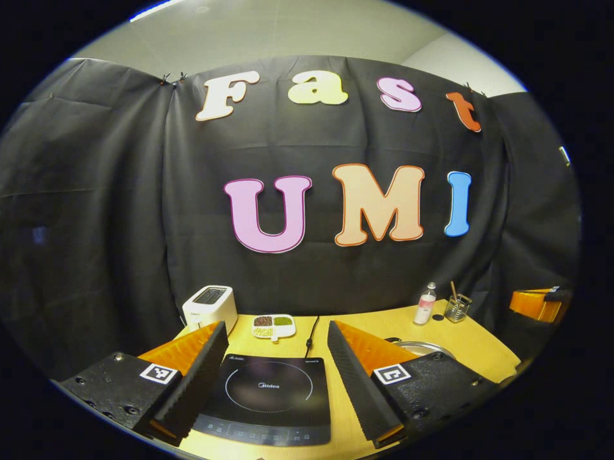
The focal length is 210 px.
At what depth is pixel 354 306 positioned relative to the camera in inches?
29.11

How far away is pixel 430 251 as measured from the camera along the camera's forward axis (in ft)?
2.316

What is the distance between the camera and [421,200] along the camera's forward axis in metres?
0.681

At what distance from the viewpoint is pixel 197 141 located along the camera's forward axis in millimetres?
670

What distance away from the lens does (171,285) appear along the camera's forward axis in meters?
0.716

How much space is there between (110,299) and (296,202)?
77.6 centimetres

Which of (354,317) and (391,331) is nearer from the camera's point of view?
(391,331)

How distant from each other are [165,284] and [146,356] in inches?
33.74

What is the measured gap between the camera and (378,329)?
616 millimetres

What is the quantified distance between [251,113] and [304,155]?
297 millimetres

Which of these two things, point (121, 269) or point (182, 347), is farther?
point (121, 269)

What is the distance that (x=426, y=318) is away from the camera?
0.587 metres

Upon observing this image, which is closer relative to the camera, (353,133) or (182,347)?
(182,347)

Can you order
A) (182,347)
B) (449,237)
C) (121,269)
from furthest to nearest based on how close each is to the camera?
(449,237)
(121,269)
(182,347)

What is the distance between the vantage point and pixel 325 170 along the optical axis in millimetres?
669

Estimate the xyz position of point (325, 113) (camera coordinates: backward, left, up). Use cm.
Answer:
(-65.2, -8.7, 49.5)

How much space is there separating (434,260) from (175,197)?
1.087 meters

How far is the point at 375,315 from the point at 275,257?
1.541ft

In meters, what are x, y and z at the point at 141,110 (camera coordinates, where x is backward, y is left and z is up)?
(-0.513, 0.688, 0.611)

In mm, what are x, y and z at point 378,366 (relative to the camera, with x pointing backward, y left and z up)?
(-78, -40, -78)

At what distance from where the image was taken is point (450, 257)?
708 mm

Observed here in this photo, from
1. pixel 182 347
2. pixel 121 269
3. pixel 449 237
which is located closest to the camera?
pixel 182 347

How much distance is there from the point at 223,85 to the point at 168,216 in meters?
0.712
